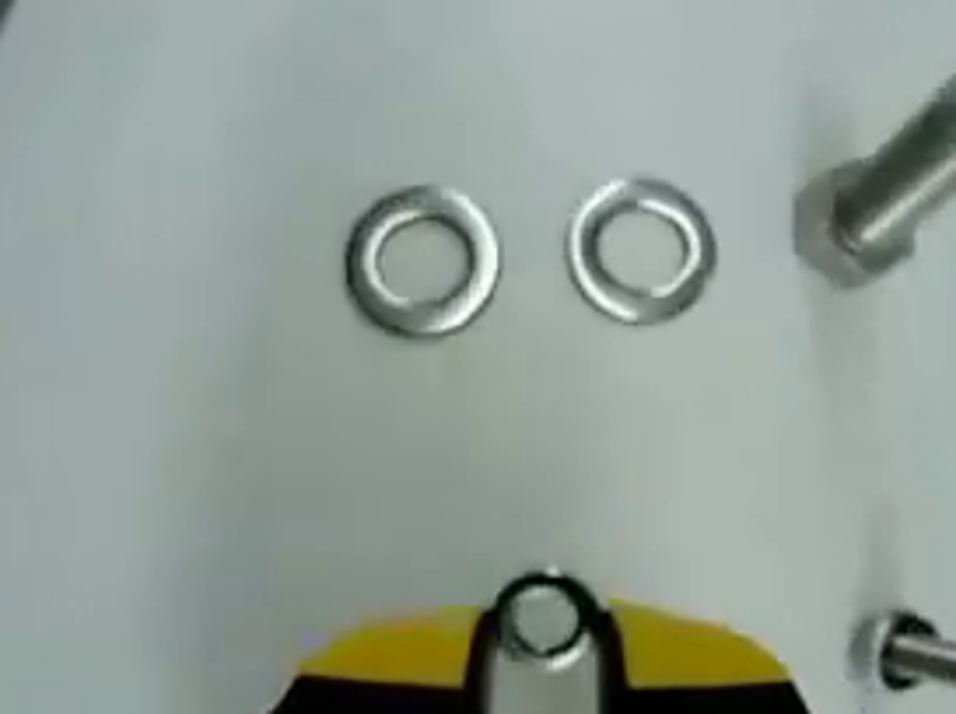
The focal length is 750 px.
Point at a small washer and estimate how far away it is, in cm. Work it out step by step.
Position in the image: (632, 197)
Opposite edges: (569, 252), (712, 252)
Apparent size = 712 − 569 = 143 px
Real size ≈ 3.5 cm
Depth = focal length × real size / apparent size = 750 × 3.5 / 143 = 18.4 cm
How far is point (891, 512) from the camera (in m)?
0.159
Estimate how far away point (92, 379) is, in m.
0.159
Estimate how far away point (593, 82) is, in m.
0.188
